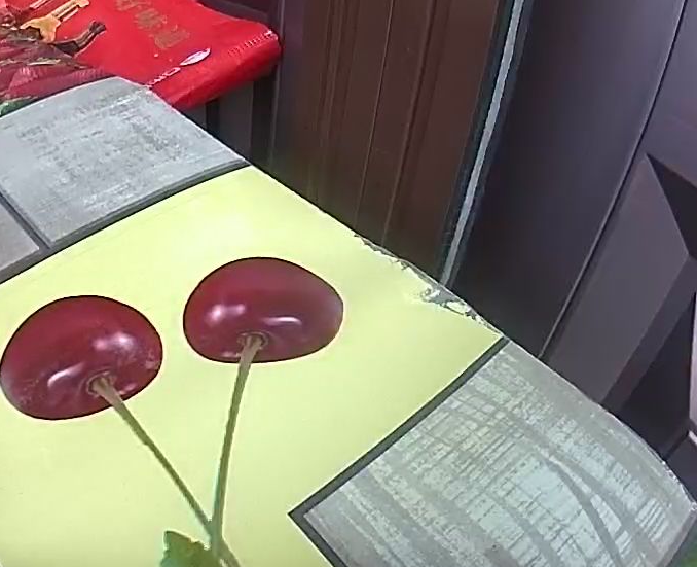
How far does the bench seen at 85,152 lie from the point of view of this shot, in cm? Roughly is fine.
Its depth is about 20 cm.
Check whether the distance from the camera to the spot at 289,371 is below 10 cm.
no
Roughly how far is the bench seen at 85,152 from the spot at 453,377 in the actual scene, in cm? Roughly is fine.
About 14 cm, straight-line.
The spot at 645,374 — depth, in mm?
I'd say 418 mm.
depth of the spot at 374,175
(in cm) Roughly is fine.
I'd say 35 cm.
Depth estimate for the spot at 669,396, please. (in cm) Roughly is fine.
Approximately 41 cm.
